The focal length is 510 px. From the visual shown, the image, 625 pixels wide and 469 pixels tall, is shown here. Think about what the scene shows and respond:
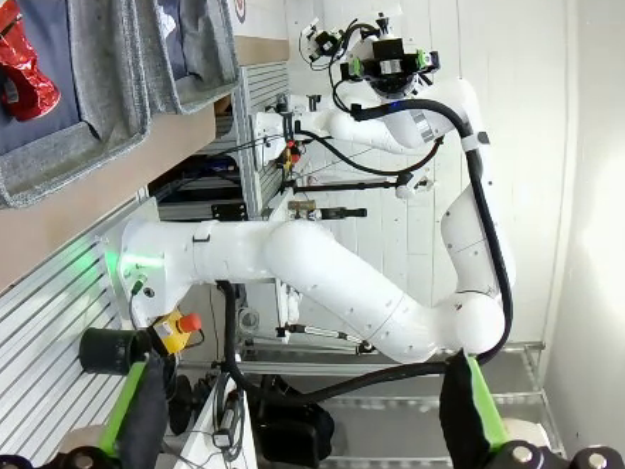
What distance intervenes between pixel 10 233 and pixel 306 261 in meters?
0.486

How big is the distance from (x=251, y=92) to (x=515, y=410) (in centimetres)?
302.2

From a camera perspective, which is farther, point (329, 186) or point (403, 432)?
point (403, 432)

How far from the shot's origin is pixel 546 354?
3925 millimetres

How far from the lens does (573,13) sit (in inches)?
119.43

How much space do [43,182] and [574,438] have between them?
12.345 ft

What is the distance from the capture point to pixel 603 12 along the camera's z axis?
2.605m

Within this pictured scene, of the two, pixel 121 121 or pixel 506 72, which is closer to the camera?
pixel 121 121

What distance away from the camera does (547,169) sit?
348.7 cm

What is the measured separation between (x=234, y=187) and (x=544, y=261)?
2675mm

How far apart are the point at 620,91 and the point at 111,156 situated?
116.37 inches

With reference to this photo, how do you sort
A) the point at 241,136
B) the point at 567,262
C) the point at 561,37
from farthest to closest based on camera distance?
the point at 567,262 > the point at 561,37 > the point at 241,136

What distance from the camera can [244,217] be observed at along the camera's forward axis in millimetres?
2107

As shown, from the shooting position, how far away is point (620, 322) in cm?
265.5

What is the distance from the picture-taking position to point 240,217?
210.2cm

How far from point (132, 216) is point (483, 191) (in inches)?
26.08

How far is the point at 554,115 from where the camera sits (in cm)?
333.9

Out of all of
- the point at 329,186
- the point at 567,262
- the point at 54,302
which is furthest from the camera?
the point at 567,262

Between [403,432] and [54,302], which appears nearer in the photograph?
[54,302]

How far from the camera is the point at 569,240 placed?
11.579 feet

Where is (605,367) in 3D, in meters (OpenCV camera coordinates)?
(1.857, 0.825, 2.795)

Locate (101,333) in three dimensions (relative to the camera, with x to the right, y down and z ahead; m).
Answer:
(-0.355, 0.169, 0.806)

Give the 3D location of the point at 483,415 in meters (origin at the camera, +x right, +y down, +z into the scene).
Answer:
(0.040, 0.042, 0.110)
